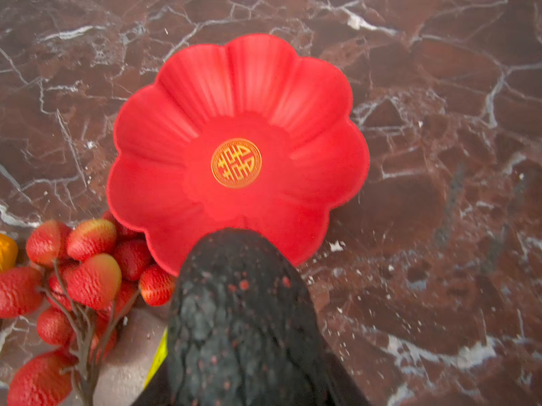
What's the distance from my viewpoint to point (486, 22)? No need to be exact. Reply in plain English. The camera depth at point (486, 22) is 32 centimeters.
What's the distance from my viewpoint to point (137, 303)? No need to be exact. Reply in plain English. The camera depth at point (137, 303) is 22 centimeters.
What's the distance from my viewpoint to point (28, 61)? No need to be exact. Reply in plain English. The camera depth at point (28, 61) is 34 centimeters.
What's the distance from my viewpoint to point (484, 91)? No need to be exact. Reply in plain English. The camera depth at point (484, 91) is 29 centimeters.
